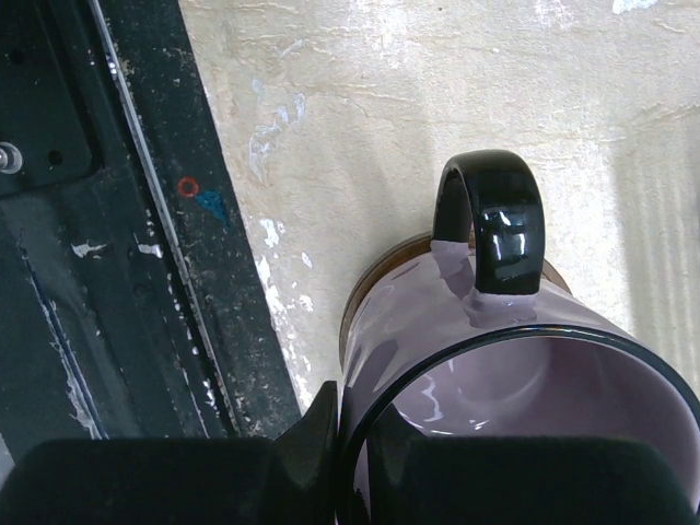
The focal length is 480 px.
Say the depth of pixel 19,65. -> 19.5 cm.
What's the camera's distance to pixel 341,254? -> 21.8 cm.
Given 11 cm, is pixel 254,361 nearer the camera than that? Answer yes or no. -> No.
